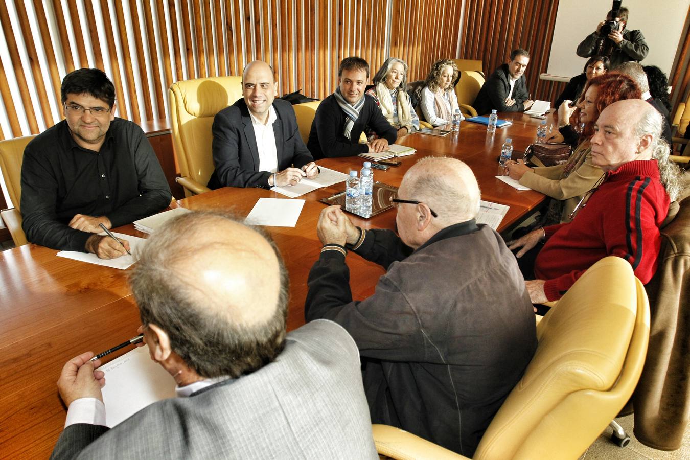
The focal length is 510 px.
> From where this photo was taken, how far away is the black-framed eyeglasses at pixel x=410, y=202, in cm? Reply in plain English.
About 135 cm from the camera.
> From where this photo was taken, how far away is the leather handbag, in cm? Reply in plain English.
About 258 cm from the camera.
> From where this photo was taken, how far away is the black pen at pixel x=119, y=346, in cm? Reply in plain English.
About 122 cm from the camera.
> From where this photo was taken, how far away is the notebook at pixel x=389, y=153, in cm? Reply in plain English.
About 252 cm from the camera.
